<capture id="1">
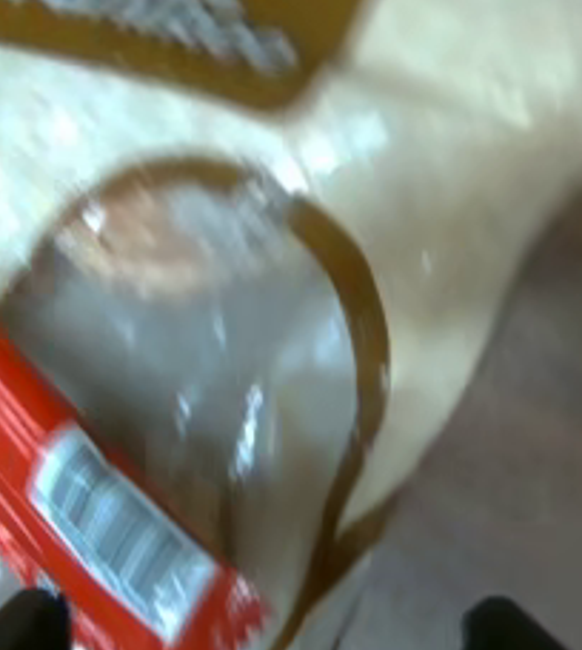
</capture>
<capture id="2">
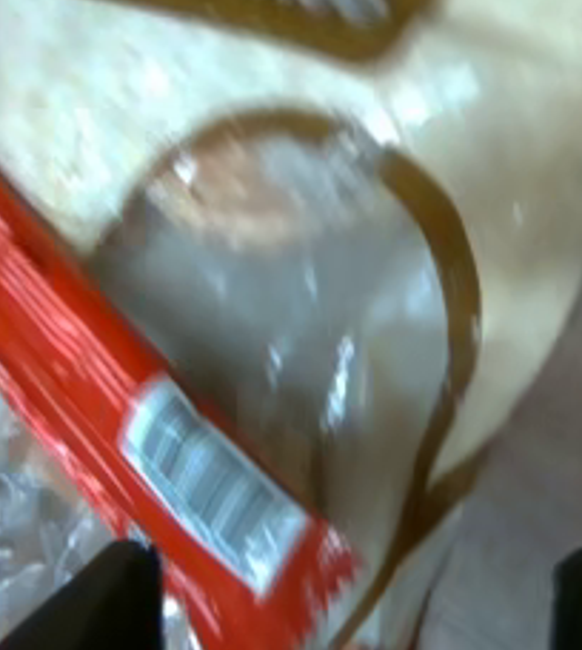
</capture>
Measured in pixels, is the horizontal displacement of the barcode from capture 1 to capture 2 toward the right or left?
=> right
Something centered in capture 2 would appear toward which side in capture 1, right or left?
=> left
